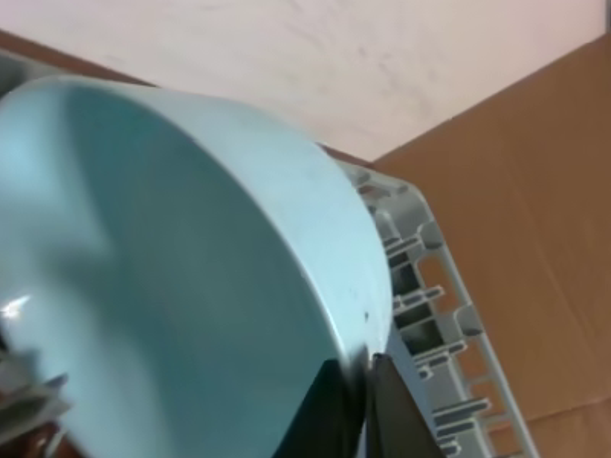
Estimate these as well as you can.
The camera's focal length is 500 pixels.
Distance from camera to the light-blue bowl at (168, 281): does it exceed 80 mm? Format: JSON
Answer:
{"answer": true}
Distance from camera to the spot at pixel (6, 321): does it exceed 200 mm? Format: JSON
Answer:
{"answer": false}
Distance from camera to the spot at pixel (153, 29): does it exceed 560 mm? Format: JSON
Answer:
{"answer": false}
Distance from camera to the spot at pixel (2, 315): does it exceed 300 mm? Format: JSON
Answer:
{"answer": false}
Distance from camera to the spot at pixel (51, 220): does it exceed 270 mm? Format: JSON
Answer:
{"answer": false}
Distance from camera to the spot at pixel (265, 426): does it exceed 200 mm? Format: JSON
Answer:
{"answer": false}
